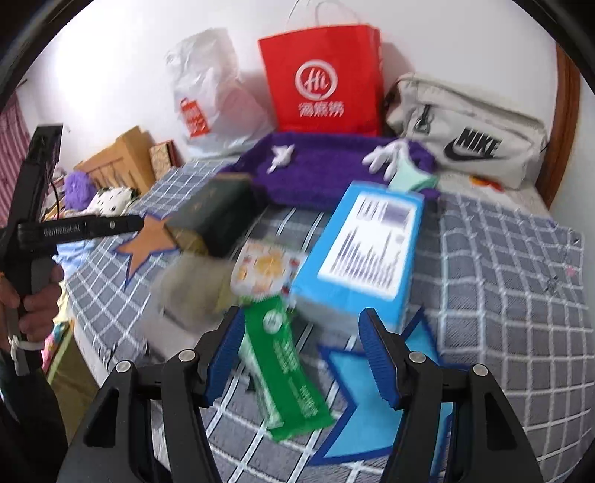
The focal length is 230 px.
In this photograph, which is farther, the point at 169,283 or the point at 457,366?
the point at 169,283

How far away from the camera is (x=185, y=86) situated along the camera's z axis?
351 mm

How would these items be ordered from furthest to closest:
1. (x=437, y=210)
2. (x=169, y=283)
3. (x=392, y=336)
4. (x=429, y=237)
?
(x=437, y=210), (x=429, y=237), (x=169, y=283), (x=392, y=336)

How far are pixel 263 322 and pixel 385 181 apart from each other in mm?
289

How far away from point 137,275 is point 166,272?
0.129 meters

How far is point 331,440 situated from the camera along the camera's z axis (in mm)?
138

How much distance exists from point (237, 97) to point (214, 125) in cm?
8.0

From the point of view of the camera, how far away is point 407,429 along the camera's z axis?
0.043 m

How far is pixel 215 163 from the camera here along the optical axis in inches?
19.42

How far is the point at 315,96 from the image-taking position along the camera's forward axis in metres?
0.382

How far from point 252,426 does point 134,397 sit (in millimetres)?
147

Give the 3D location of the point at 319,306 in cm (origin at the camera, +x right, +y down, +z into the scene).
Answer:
(1.3, 4.1, 17.4)

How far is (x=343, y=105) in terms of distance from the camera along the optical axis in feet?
1.237

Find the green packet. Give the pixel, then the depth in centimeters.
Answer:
[285, 375], 16.6 centimeters

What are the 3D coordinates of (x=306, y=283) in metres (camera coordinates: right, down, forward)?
(0.003, 0.024, 0.180)

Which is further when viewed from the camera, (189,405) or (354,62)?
(354,62)

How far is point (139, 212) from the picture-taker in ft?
1.344

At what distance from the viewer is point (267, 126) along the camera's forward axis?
48.1cm
